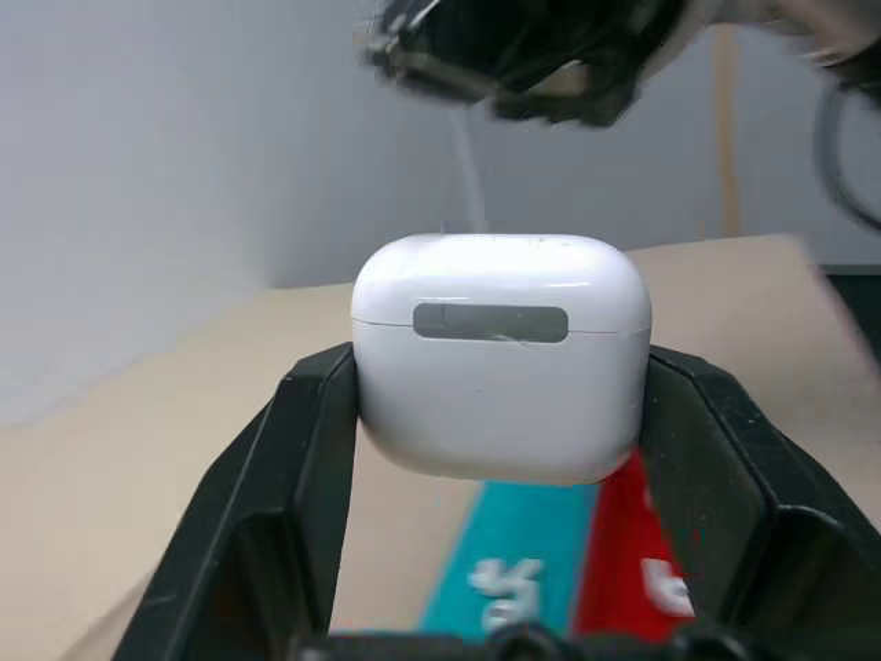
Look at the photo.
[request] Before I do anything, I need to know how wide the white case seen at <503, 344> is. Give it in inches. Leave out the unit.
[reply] 1.9
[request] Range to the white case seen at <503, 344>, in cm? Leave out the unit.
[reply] 8.7
